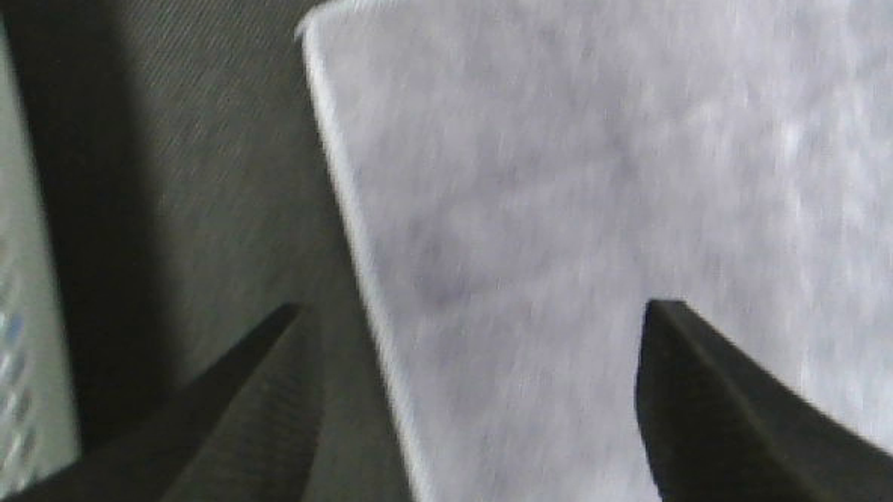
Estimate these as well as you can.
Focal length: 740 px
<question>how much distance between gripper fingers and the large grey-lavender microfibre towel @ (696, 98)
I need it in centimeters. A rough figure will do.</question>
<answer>Around 16 cm to the large grey-lavender microfibre towel.</answer>
